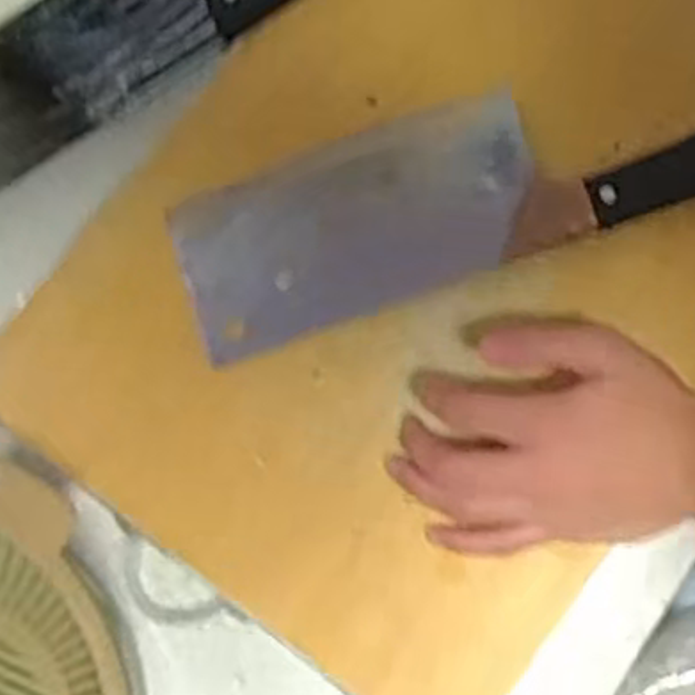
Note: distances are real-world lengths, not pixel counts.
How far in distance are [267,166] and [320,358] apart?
0.099 metres

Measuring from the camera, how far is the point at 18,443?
0.549 m

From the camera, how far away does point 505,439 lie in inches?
18.73

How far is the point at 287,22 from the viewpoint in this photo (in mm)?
560

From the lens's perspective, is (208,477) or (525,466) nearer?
(525,466)

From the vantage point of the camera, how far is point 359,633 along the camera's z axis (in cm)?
51.4

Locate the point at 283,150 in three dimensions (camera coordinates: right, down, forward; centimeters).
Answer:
(-3.1, -9.8, 55.2)

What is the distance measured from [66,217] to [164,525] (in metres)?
0.162

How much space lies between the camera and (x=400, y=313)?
53.4 centimetres

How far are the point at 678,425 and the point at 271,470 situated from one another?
0.189 m

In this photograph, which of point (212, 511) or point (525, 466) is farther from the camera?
point (212, 511)

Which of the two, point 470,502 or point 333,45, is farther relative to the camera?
point 333,45

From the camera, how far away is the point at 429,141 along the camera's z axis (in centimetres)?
54.8

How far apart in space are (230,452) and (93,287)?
0.344ft

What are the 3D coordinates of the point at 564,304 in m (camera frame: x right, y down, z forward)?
(0.105, -0.021, 0.527)

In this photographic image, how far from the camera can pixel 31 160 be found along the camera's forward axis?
0.577 meters

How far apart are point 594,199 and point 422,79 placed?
11.0 cm

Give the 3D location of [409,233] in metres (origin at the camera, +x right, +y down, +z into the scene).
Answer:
(0.031, -0.056, 0.538)

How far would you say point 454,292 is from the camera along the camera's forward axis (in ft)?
1.744

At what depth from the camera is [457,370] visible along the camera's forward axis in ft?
1.737

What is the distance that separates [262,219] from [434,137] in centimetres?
9.4
